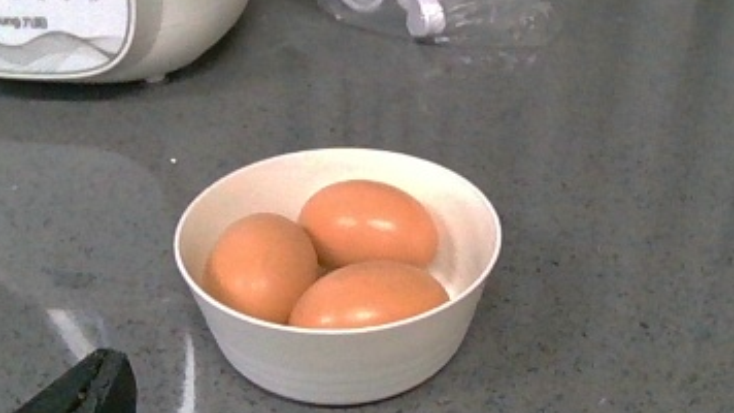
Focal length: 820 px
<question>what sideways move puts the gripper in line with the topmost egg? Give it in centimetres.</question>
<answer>1.9 left</answer>
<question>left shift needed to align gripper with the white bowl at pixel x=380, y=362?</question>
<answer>yep</answer>
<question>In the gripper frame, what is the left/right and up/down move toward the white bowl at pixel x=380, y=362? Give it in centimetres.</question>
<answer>1.0 left; 11.5 down</answer>
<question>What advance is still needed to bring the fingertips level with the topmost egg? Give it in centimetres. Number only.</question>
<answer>19.6</answer>
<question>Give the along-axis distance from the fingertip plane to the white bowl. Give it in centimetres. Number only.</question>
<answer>12.9</answer>
